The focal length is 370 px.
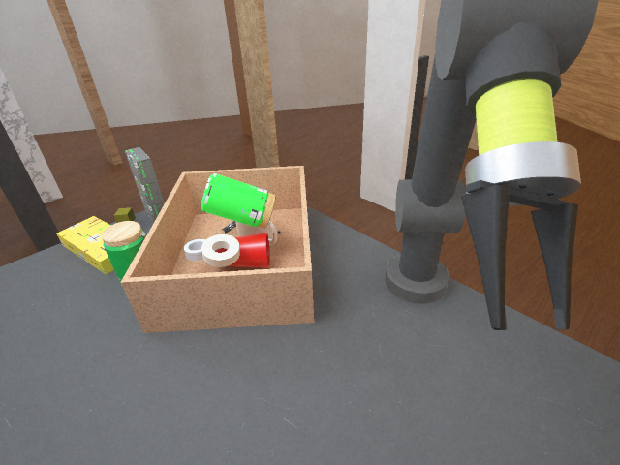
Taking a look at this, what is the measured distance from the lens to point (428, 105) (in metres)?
0.479

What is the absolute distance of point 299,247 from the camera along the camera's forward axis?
824 millimetres

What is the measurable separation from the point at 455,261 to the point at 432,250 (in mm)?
1331

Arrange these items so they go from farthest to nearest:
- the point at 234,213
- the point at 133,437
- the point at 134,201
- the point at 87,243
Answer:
1. the point at 134,201
2. the point at 87,243
3. the point at 234,213
4. the point at 133,437

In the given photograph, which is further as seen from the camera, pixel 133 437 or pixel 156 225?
pixel 156 225

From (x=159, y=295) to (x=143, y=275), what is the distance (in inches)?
2.57

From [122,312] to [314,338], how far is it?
366 millimetres

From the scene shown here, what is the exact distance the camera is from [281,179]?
3.000 ft

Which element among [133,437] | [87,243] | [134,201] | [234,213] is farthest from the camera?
[134,201]

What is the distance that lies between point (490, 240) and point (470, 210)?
0.091 ft

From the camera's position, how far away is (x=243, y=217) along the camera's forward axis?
2.312 feet

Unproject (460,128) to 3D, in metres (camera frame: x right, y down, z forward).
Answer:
(0.194, -0.134, 0.472)

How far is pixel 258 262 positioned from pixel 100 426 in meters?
0.360

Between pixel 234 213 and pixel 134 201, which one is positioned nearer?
pixel 234 213

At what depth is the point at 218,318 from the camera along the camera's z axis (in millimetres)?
628

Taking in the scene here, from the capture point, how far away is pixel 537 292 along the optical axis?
5.408 ft

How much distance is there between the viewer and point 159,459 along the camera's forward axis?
0.469 m

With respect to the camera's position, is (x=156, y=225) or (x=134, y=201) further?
(x=134, y=201)

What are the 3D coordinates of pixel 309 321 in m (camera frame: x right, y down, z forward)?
(-0.001, 0.156, 0.643)

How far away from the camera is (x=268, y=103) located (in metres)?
2.037

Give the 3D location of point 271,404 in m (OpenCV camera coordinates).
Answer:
(-0.055, 0.246, 0.524)

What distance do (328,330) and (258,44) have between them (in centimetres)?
172.3

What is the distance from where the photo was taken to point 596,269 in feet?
5.755
